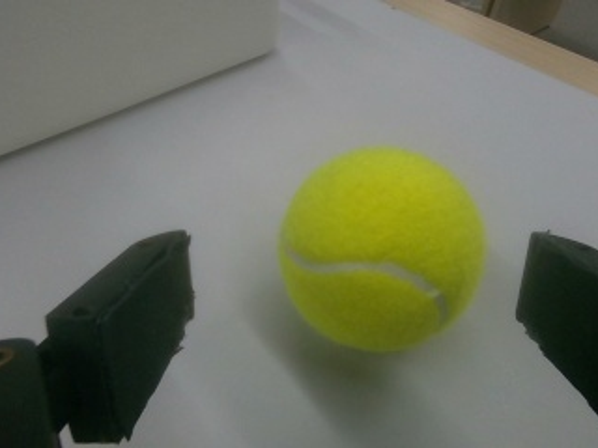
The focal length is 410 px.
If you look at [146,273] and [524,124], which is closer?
[146,273]

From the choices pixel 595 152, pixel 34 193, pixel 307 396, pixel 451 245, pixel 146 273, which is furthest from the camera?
pixel 595 152

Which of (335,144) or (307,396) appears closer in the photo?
(307,396)

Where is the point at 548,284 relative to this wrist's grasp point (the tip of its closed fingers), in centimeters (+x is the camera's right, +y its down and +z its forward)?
(3.9, 0.4, -2.8)

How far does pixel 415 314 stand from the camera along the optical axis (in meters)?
0.11

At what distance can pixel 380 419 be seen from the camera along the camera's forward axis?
0.13 m

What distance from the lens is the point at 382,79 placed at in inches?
10.44

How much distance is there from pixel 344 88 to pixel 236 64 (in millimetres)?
72

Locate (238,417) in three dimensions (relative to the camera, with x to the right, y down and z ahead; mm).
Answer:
(-20, 64, 134)

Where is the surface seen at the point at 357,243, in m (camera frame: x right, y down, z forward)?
(0.016, 0.005, 0.107)

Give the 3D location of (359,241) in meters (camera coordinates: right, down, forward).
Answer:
(0.016, 0.005, 0.107)

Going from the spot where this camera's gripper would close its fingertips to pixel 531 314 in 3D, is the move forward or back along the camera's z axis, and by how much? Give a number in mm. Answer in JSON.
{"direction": "back", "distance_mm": 22}

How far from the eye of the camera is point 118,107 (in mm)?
230

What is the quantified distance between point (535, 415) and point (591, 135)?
0.583ft

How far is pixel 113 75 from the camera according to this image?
217 millimetres

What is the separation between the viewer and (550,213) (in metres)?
0.19

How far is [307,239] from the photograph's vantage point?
0.382 feet

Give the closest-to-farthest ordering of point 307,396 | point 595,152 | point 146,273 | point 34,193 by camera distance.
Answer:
1. point 146,273
2. point 307,396
3. point 34,193
4. point 595,152

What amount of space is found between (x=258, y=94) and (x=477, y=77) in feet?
0.49

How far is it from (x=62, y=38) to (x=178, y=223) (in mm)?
102

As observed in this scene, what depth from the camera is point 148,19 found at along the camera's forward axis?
0.21m

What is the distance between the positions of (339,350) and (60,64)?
0.607ft

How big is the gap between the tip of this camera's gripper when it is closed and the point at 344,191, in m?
0.02

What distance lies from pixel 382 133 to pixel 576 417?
159 mm

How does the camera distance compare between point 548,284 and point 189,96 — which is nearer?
point 548,284

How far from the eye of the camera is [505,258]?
0.570 feet

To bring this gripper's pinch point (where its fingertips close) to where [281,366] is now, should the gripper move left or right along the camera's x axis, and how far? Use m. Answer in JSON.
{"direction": "left", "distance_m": 0.020}
